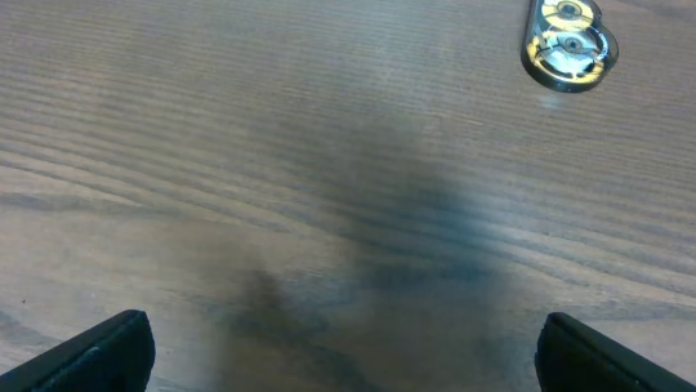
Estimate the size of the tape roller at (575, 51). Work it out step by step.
Real span ≈ 5.7 cm
Opposite edges: (531, 9), (603, 77)
Span in the image = √((603 - 531)² + (77 - 9)²) = 99 px
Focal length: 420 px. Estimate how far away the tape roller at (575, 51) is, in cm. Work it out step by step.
Distance = focal length · real span / span in the image = 420 · 5.7 / 99 = 24.2 cm
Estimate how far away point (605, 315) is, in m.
0.172
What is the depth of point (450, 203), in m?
0.196
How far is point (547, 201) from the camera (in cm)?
19.6
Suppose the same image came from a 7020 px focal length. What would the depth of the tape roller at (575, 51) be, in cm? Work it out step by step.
Distance = focal length · real span / span in the image = 7020 · 5.7 / 99 = 404.2 cm
